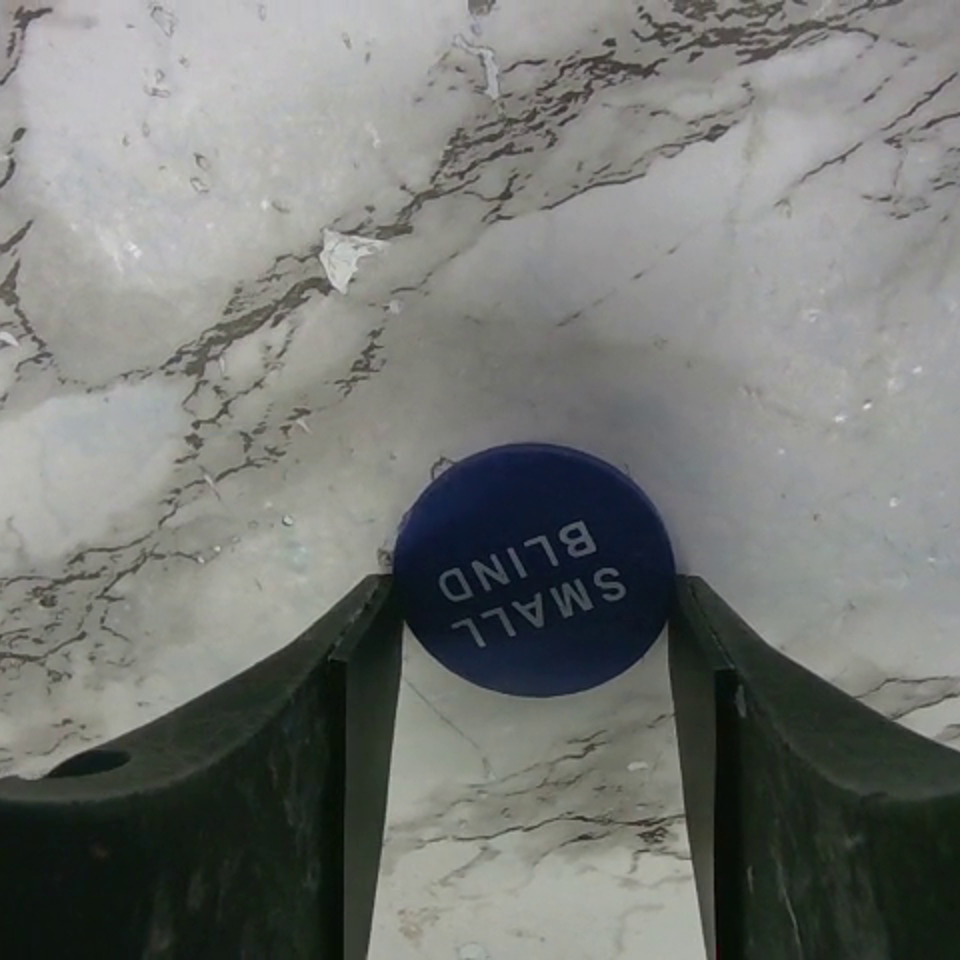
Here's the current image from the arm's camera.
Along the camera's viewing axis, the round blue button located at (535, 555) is 14.0cm out.
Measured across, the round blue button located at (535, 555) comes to 4.5cm.
